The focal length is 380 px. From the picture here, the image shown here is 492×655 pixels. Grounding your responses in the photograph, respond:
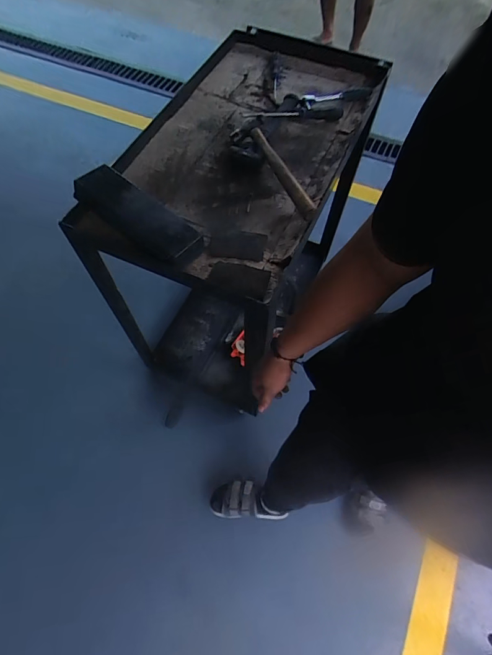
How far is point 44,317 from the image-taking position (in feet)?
6.065

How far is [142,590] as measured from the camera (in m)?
1.276

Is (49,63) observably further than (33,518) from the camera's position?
Yes

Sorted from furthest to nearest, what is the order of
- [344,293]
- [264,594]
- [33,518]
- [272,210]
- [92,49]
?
[92,49] → [33,518] → [264,594] → [272,210] → [344,293]

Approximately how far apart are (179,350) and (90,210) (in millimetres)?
774

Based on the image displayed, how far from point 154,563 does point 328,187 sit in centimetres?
131.9

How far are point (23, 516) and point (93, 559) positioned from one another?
13.12 inches

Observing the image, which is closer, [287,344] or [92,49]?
[287,344]

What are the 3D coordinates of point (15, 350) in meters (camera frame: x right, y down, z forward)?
(-1.079, 0.106, 1.769)

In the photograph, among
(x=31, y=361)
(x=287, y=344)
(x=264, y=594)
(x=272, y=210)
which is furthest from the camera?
(x=31, y=361)

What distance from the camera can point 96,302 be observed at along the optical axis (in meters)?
1.794

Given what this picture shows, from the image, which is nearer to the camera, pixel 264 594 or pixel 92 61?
pixel 264 594

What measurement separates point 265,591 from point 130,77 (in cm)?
259.3

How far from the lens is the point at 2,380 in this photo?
5.646 feet

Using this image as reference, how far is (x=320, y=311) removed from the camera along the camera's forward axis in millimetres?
588

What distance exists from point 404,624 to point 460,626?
0.606 feet

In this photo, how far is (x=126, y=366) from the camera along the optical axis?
1.633 meters

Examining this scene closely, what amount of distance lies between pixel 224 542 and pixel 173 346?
707mm

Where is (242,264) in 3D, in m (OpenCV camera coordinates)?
(-0.007, -0.125, 0.743)

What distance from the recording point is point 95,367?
1752 mm

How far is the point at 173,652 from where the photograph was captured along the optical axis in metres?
1.167

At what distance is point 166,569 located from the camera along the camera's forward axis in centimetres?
127.6

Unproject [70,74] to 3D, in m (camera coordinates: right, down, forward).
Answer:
(-1.015, -1.467, 2.188)
